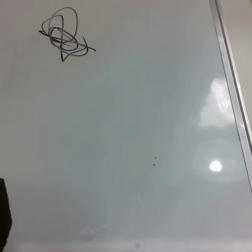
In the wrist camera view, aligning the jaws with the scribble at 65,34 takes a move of eleven centimetres left and two centimetres up.
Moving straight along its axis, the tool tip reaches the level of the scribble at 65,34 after forty-two centimetres.
